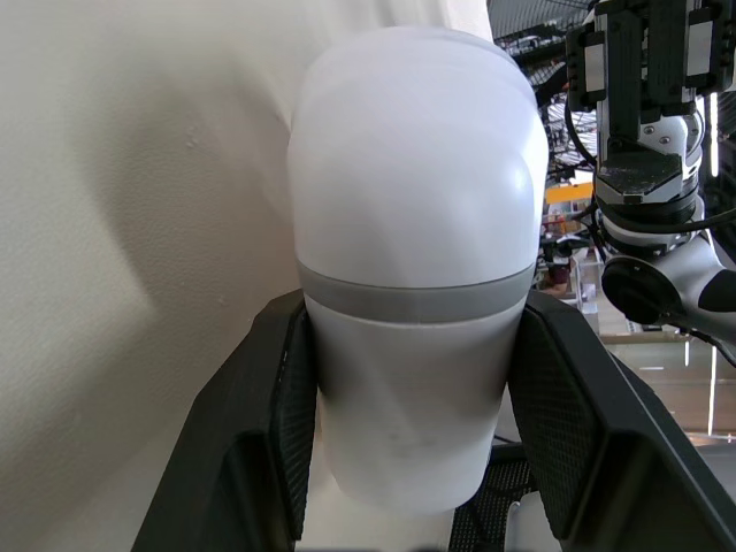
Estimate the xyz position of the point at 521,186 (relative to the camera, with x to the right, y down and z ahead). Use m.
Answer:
(0.023, -0.013, 0.068)

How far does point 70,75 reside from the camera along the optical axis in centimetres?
7.8

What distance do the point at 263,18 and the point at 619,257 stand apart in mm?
355

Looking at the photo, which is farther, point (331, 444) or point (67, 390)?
point (331, 444)

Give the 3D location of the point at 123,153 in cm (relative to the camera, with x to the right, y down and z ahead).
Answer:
(-4.7, -2.3, 8.5)

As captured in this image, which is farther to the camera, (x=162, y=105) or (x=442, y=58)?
(x=162, y=105)

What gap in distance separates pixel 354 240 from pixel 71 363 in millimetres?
50

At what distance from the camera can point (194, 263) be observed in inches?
3.71

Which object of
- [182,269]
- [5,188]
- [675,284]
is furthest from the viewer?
[675,284]

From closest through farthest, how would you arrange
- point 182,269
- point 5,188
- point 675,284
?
point 5,188
point 182,269
point 675,284

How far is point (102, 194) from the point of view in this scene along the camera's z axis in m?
0.08

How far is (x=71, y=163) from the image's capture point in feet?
0.25

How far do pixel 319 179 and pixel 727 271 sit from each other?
0.41m

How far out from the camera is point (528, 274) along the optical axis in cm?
7.5

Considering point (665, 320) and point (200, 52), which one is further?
point (665, 320)

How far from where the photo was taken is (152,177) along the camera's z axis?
3.53 inches

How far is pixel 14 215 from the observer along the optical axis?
0.07 metres

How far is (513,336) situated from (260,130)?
8.7cm

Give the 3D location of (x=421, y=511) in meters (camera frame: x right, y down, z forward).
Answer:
(0.012, 0.052, 0.096)

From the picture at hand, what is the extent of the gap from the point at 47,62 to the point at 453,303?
0.08m

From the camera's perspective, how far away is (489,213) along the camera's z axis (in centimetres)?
6.6

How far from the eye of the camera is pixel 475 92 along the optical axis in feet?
0.23

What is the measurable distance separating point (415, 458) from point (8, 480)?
0.217ft
